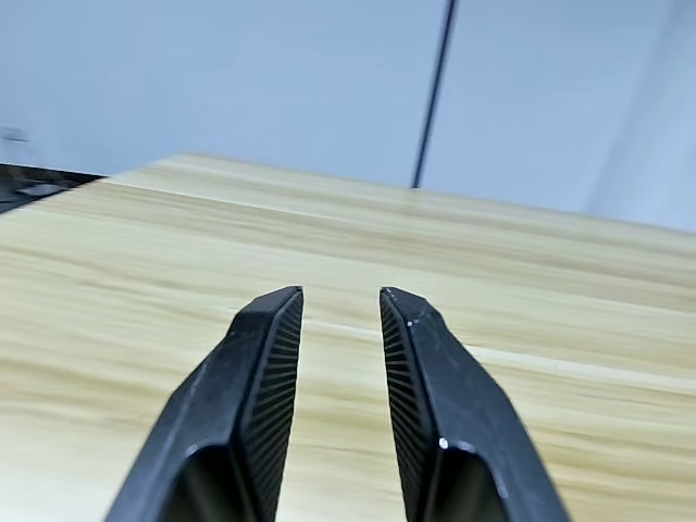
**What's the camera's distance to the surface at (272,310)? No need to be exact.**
0.08m

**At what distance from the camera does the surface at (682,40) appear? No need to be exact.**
0.82m

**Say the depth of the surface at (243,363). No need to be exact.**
0.06m

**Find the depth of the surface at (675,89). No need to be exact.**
0.85m

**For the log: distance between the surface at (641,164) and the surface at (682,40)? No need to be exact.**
0.32m

